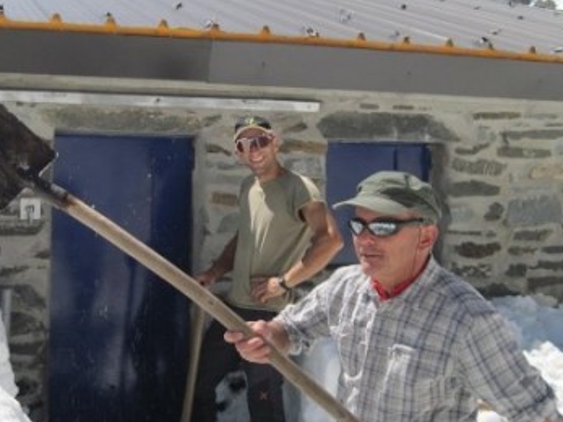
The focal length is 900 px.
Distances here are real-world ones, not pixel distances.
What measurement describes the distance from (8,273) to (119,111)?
1071mm

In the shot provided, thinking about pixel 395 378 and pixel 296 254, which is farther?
pixel 296 254

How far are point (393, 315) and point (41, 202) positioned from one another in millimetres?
2852

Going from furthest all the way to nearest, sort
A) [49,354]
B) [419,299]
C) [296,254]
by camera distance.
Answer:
1. [49,354]
2. [296,254]
3. [419,299]

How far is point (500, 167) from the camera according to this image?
19.1 feet

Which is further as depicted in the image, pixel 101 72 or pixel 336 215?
pixel 336 215

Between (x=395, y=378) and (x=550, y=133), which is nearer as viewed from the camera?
(x=395, y=378)

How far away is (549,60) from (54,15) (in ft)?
9.55

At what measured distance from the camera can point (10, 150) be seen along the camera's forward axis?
300cm

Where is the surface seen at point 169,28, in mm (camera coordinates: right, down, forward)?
(-572, -932, 4571)

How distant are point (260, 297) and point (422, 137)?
5.97ft

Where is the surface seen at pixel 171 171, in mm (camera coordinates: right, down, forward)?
(-661, -238, 5394)

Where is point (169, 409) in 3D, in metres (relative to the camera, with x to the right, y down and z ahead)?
(-0.70, 1.23, 5.63)

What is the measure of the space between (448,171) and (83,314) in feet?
7.91

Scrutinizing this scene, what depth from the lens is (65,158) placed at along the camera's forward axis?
513cm

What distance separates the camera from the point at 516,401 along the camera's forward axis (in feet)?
7.70

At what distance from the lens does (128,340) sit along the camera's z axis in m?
5.50

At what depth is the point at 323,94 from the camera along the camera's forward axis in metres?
5.36

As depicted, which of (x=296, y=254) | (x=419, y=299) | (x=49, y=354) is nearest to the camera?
(x=419, y=299)

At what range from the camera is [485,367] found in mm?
2398

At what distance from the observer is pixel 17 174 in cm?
299

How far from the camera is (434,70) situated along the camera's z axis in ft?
17.2

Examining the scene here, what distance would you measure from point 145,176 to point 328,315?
270cm
